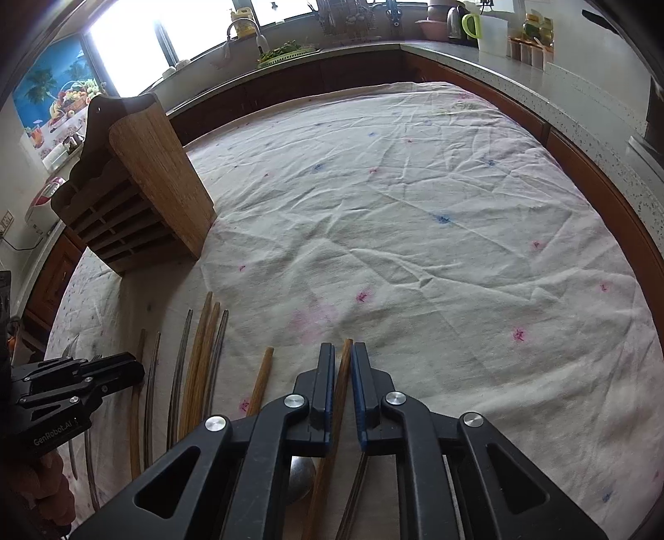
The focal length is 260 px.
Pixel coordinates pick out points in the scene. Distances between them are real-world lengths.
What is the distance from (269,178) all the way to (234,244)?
0.299ft

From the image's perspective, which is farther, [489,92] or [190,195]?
[489,92]

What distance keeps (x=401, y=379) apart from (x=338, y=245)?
96mm

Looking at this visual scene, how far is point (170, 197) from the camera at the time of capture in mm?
166

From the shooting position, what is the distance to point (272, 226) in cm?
19.9

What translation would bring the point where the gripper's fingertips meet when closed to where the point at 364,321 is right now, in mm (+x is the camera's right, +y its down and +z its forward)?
(14, -17, 9)

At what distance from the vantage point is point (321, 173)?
22.8 cm

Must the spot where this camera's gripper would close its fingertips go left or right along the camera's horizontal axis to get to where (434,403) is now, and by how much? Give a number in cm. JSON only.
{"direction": "right", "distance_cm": 4.5}

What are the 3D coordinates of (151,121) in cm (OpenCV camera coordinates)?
(-14.6, -12.8, 12.9)

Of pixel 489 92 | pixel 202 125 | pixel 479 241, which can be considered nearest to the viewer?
pixel 479 241

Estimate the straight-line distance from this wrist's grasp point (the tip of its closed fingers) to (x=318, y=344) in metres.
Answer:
0.01

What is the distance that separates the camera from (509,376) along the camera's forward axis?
0.10 metres

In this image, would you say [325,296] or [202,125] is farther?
[202,125]

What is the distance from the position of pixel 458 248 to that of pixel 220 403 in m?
0.17

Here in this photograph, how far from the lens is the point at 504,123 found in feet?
0.76

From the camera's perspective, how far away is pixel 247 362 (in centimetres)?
13.9

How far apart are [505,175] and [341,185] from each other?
0.15 metres

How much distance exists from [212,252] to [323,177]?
12.1 cm

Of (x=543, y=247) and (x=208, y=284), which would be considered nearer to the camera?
(x=543, y=247)

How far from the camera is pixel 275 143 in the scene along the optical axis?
29.7 cm

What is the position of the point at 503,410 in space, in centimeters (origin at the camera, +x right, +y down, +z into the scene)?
(8.1, 6.1, 9.4)

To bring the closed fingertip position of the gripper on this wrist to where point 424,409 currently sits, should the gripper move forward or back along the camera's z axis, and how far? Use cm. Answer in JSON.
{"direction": "back", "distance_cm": 5.8}

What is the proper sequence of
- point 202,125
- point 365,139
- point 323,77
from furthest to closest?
point 202,125, point 323,77, point 365,139

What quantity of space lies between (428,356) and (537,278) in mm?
89

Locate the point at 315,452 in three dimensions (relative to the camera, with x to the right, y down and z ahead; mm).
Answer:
(-7, 50, 65)

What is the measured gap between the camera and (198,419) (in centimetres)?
12.2

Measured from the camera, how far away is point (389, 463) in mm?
95
